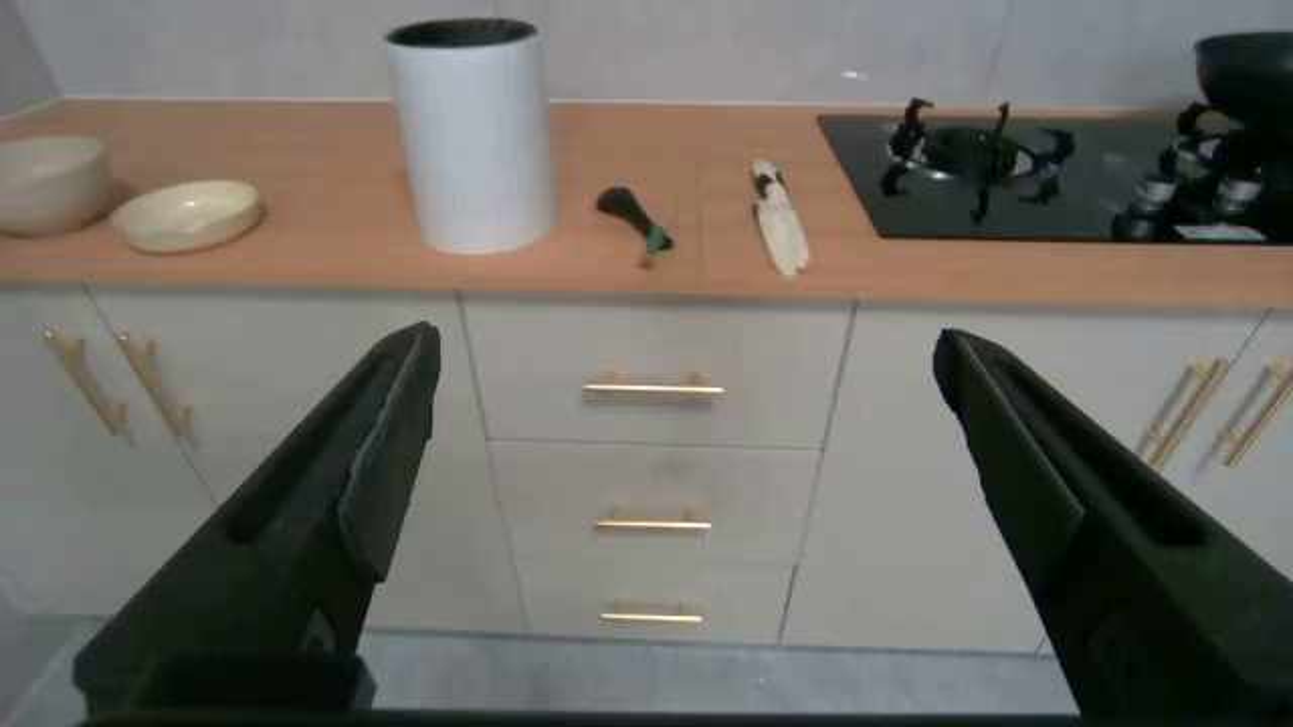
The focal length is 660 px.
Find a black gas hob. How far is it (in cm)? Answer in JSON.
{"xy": [1051, 162], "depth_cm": 81.0}
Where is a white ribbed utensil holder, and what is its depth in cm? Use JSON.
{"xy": [473, 130], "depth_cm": 56.5}
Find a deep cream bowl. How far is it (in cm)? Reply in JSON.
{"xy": [45, 182], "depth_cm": 63.7}
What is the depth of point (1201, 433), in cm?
73.4
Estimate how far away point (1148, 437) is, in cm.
73.4
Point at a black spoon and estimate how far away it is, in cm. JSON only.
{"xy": [623, 206], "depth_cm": 68.8}
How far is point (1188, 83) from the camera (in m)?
1.01
